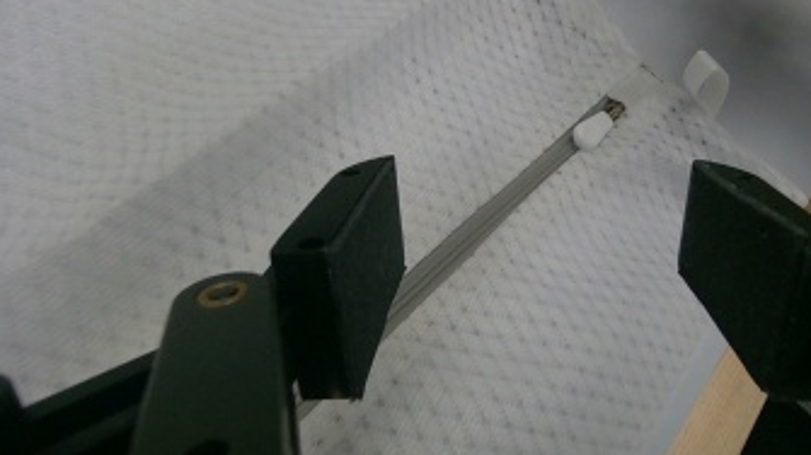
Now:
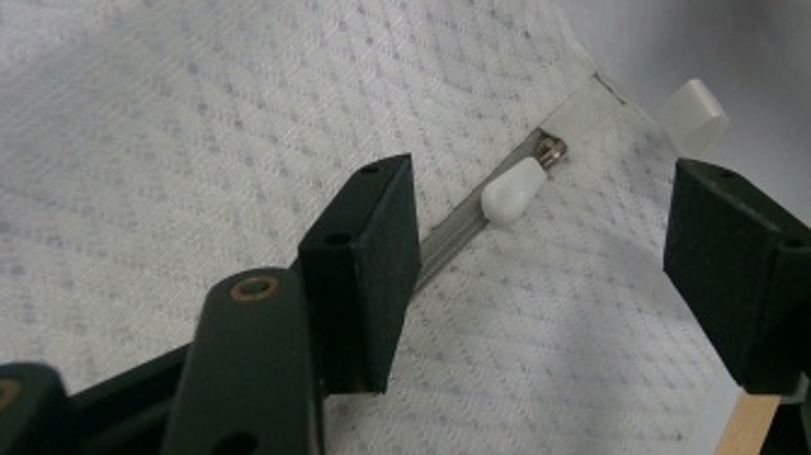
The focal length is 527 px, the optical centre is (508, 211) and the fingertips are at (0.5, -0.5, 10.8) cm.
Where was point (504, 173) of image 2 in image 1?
[586, 120]
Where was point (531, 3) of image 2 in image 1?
[598, 23]
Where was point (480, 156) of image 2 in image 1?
[571, 110]
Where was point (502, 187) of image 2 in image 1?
[585, 128]
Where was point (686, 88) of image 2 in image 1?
[696, 56]
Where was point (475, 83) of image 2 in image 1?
[565, 70]
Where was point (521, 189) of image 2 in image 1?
[598, 130]
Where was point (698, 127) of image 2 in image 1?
[703, 80]
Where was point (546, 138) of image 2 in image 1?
[611, 101]
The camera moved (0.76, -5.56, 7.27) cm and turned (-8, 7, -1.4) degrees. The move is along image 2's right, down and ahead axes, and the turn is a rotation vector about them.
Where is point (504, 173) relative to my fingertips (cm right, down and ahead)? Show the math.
Same point in image 1: (586, 120)
Lens distortion: small
With the camera's turn undone = (586, 120) rotated by (8, -7, 1.4) degrees = (526, 44)
Disparity in y = 44 − 173 = -129 px
Pixels from centre = 44 − 211 = -167 px
Depth = (focal length × move down − pixels from centre × move ahead) ÷ disparity = (527 × (-5.56) − (-167) × 7.27) ÷ (-129) = (-2930.12 − (-1214.09)) ÷ (-129) = -1716.03 ÷ (-129) = 13.3 cm
Right of the camera = (x − centre x) × depth ÷ focal length = (504 − 508) × 13.3 ÷ 527 = -0.1 cm
Down from the camera = (y − centre y) × depth ÷ focal length = (173 − 211) × 13.3 ÷ 527 = -1.0 cm
From the fingertips = (right, down, depth) − fingertips = (-0.1, -1.0, 13.3) − (0.5, -0.5, 10.8) = (-0.6, -0.5, 2.5) cm
Between the fingers? no
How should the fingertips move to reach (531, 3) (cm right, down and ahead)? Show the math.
Same point in image 1: (598, 23)
Lens distortion: small
With the camera's turn undone = (598, 23) rotated by (8, -7, 1.4) degrees = (542, -60)
Disparity in y = -60 − 3 = -63 px
Pixels from centre = -60 − 211 = -271 px
Depth = (focal length × move down − pixels from centre × move ahead) ÷ disparity = (527 × (-5.56) − (-271) × 7.27) ÷ (-63) = (-2930.12 − (-1970.17)) ÷ (-63) = -959.95 ÷ (-63) = 15.2 cm
Right of the camera = (x − centre x) × depth ÷ focal length = (531 − 508) × 15.2 ÷ 527 = 0.7 cm
Down from the camera = (y − centre y) × depth ÷ focal length = (3 − 211) × 15.2 ÷ 527 = -6.0 cm
From the fingertips = (right, down, depth) − fingertips = (0.7, -6.0, 15.2) − (0.5, -0.5, 10.8) = (0.2, -5.5, 4.4) cm
Between the fingers? no
